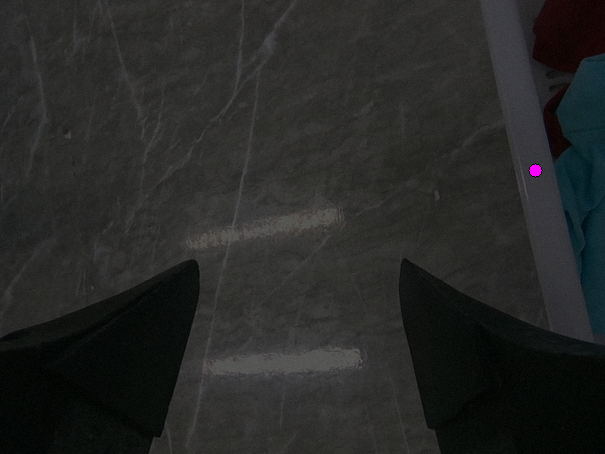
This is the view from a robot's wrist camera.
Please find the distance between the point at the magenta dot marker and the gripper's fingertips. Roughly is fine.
About 11 cm.
